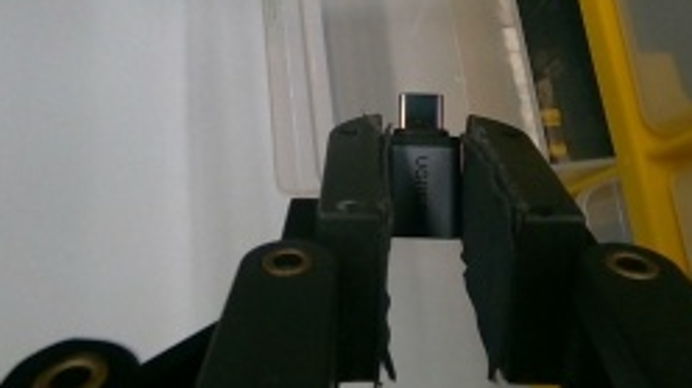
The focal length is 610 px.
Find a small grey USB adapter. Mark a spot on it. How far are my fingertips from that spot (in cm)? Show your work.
Where the fingertips would meet: at (409, 155), depth ≈ 11.2 cm
Small grey USB adapter: at (425, 152), depth ≈ 9.5 cm
Ahead = object depth − fingertip depth = 9.5 − 11.2 = -1.7 cm
Right of the fingertips ≈ 0.1 cm
Down from the fingertips ≈ -0.1 cm
Straight-line distance = √(ahead² + right² + down²) = √((-1.7)² + 0.1² + (-0.1)²) = 1.7 cm
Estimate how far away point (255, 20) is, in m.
0.30
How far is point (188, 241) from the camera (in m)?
0.26
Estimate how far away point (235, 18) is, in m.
0.29
